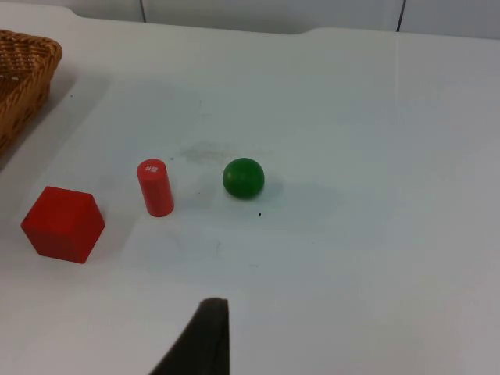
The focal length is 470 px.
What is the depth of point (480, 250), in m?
0.462
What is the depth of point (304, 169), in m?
0.534
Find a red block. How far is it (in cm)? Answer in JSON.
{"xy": [63, 224], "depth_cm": 42.2}
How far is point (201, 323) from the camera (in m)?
0.097
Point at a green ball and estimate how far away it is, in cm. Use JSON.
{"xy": [244, 173], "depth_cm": 48.1}
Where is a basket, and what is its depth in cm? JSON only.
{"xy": [30, 58], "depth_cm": 59.9}
